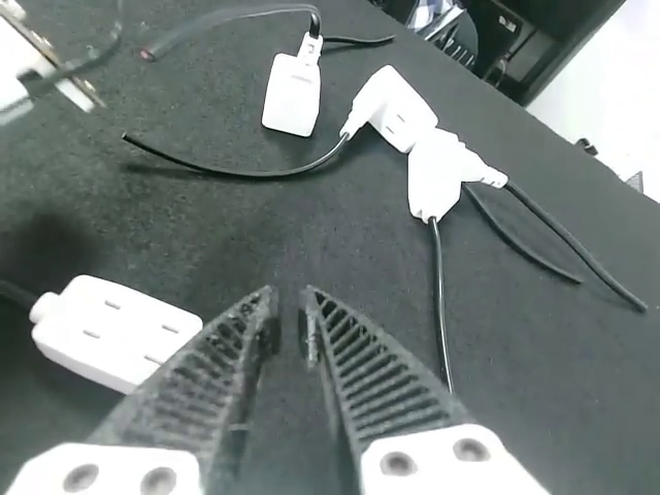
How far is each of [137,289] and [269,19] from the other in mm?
231

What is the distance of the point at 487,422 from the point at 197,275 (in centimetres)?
14.5

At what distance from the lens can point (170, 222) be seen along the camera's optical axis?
0.21 meters

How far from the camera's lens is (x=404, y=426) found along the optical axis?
0.09 meters

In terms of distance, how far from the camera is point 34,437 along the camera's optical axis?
150mm

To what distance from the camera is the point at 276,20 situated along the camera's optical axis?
336 mm

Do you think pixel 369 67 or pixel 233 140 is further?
pixel 369 67

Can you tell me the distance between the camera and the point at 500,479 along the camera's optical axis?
73mm

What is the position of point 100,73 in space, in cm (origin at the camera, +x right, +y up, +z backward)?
(-11.8, 8.8, -24.7)

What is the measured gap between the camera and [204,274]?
0.667 ft

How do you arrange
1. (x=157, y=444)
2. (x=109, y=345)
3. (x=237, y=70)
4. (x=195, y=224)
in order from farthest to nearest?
(x=237, y=70)
(x=195, y=224)
(x=109, y=345)
(x=157, y=444)

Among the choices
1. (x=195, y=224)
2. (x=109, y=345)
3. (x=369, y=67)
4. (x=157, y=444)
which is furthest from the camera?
(x=369, y=67)

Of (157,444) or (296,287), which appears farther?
(296,287)

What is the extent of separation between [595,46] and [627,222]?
1090 millimetres

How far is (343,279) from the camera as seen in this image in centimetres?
22.9

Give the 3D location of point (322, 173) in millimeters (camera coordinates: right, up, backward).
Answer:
(-1, 38, -265)

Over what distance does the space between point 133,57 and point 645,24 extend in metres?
1.29

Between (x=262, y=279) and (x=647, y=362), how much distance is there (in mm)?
230

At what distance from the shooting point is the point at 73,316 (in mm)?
160

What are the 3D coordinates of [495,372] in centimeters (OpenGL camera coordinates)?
(8.4, -6.4, -23.0)

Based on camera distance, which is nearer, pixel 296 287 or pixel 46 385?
pixel 46 385

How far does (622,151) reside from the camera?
1260 mm

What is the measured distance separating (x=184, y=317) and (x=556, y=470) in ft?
0.58
